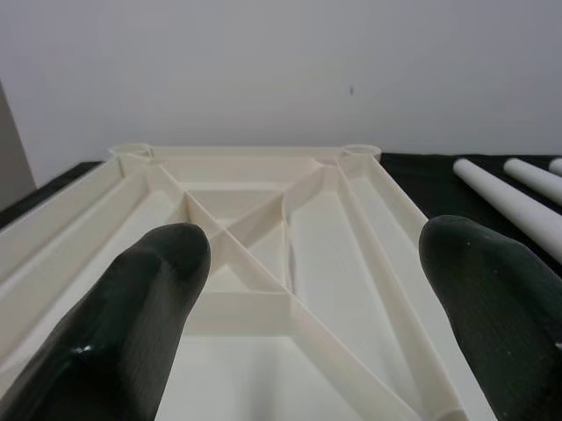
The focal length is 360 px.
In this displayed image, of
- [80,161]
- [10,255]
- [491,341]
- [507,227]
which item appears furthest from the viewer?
[80,161]

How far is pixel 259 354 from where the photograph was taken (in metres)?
0.22

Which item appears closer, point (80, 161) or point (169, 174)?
point (169, 174)

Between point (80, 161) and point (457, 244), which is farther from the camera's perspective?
point (80, 161)

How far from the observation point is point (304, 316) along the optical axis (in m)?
0.23

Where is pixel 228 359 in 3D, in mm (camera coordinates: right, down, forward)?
(-33, 90, 212)

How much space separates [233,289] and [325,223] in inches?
5.39

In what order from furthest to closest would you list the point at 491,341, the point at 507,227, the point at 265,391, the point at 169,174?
1. the point at 169,174
2. the point at 507,227
3. the point at 265,391
4. the point at 491,341

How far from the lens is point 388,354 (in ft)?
0.69

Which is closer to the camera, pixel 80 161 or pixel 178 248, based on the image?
pixel 178 248

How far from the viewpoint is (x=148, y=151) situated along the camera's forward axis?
1.623 ft

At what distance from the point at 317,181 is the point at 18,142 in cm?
47.6

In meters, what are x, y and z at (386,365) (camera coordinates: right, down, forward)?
(0.059, 0.090, 0.204)

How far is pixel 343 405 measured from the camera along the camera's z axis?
0.602ft

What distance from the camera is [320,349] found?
8.57 inches

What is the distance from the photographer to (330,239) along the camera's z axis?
1.115 ft

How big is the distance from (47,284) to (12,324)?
38 mm

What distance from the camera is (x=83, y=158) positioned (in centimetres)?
57.1

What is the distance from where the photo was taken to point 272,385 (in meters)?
0.20

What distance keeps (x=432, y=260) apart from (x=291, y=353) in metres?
0.15

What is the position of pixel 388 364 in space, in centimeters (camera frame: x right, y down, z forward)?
(6.0, 8.9, 20.4)

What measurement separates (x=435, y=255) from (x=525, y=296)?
0.102ft

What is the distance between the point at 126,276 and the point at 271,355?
0.552 ft
